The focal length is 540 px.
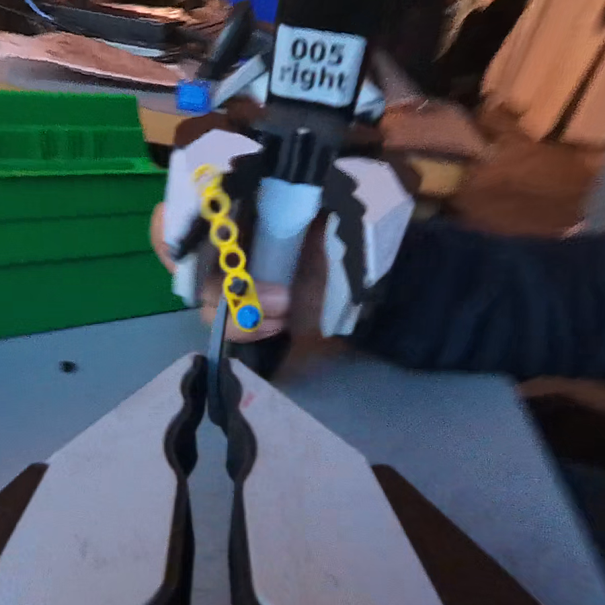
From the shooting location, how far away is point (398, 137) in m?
0.63

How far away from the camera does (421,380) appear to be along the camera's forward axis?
14.93 inches

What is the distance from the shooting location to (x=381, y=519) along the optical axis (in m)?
0.08

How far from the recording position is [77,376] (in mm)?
300

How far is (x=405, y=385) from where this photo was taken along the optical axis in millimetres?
369

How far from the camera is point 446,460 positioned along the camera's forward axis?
307 mm

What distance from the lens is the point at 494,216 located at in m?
3.38
